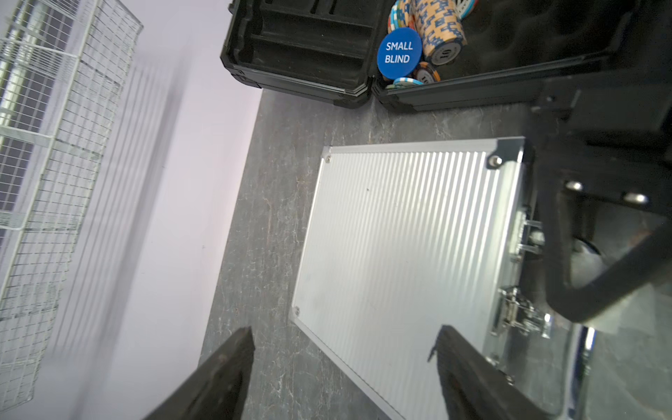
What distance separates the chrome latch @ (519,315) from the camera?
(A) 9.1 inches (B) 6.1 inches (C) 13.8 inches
B
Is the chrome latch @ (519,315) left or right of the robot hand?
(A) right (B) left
A
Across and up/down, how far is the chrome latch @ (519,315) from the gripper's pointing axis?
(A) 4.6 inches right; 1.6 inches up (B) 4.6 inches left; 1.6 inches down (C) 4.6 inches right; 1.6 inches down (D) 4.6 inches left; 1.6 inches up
C
